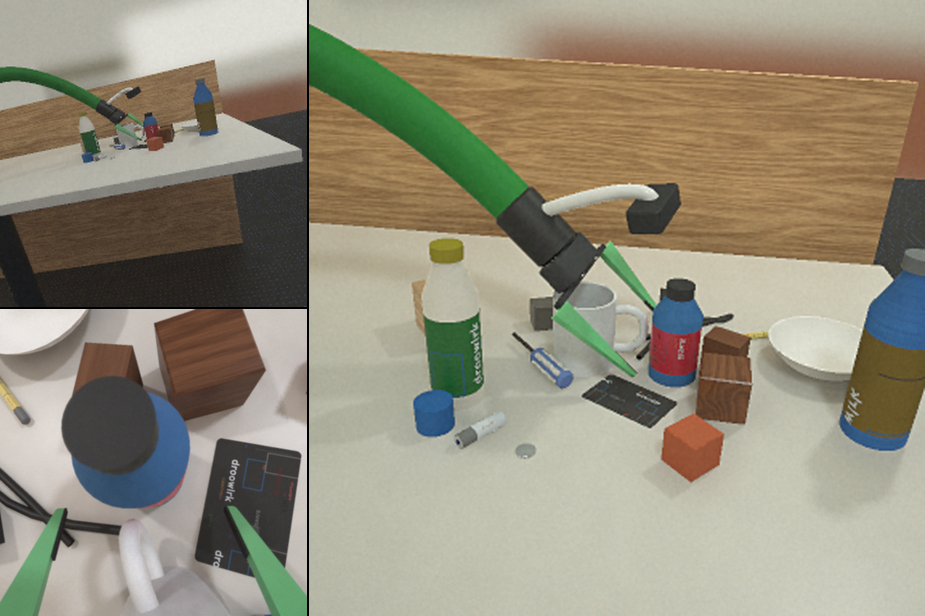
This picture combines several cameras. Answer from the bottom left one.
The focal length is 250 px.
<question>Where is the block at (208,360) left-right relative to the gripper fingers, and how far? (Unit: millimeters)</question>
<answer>34 mm to the right</answer>
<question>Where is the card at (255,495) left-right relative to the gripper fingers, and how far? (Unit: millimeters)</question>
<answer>74 mm to the right</answer>
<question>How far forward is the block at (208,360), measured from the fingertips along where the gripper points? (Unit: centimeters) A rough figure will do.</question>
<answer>~4 cm</answer>
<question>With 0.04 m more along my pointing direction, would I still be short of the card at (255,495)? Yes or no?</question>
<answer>no</answer>
